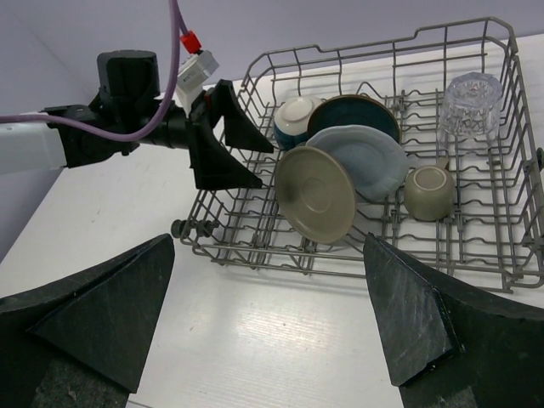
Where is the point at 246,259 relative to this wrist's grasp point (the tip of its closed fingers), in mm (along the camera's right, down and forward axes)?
(-45, 73, 387)

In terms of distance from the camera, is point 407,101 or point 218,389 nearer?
point 218,389

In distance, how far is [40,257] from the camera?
71.5 centimetres

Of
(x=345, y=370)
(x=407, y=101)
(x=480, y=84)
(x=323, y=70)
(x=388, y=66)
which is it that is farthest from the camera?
(x=323, y=70)

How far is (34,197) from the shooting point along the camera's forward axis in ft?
2.812

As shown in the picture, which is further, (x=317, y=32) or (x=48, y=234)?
(x=48, y=234)

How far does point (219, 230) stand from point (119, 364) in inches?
19.14

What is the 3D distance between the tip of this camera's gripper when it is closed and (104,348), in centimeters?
7.5

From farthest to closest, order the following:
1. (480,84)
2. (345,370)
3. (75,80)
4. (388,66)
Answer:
(75,80) > (388,66) > (480,84) > (345,370)

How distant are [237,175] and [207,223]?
150 mm

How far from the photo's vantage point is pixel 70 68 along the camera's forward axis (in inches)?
36.68

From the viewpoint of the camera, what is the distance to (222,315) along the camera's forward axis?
498 mm

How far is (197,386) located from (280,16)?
0.674 metres

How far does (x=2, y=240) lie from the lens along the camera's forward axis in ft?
2.590

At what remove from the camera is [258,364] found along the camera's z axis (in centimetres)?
44.2

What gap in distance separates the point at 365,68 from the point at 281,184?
356 millimetres

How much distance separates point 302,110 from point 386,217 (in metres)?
0.232

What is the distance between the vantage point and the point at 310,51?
724mm

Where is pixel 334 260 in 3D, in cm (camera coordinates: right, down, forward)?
(8.1, 8.4, 48.6)

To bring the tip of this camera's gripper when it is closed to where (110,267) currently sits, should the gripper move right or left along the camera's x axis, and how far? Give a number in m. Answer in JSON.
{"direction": "left", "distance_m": 0.047}

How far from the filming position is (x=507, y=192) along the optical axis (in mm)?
449

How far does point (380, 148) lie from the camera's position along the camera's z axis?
0.434 metres

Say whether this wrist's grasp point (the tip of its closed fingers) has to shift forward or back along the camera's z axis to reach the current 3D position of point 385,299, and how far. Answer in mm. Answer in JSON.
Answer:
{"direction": "back", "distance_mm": 29}

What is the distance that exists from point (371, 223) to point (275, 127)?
24.0 cm

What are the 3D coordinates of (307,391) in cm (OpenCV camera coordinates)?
(3.5, 23.1, 40.5)

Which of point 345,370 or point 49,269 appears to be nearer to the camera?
point 345,370

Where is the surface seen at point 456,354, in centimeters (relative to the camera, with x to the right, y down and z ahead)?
(3.8, 3.3, 7.2)
